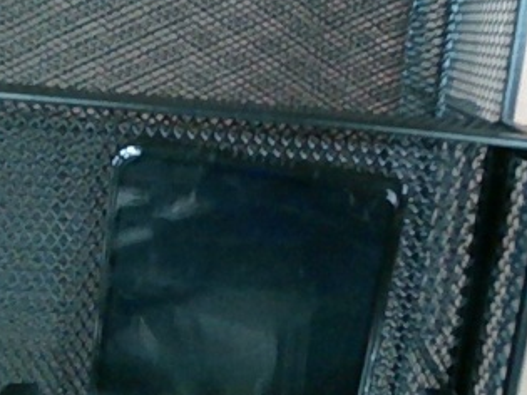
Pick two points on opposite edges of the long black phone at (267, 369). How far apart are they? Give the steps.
Real size ~ 7.0 cm
Edge pixels: (97, 351), (363, 380)
Size in pixels = sqrt((363 - 97)**2 + (380 - 351)**2) = 268 px
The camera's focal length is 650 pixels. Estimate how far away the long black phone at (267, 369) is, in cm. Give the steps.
Distance = focal length * real size / size in pixels = 650 * 7.0 / 268 = 17.0 cm
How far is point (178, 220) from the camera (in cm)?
15.8
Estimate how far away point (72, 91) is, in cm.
12.8
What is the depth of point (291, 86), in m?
0.288
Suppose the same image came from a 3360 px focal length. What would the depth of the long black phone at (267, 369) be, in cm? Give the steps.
Distance = focal length * real size / size in pixels = 3360 * 7.0 / 268 = 87.8 cm
